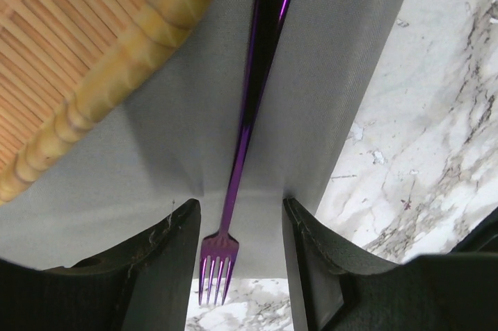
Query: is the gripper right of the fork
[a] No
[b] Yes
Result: [b]
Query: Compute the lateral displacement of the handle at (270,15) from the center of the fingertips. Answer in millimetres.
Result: Right by 12 mm.
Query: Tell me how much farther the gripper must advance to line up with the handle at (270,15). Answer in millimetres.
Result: 18 mm.
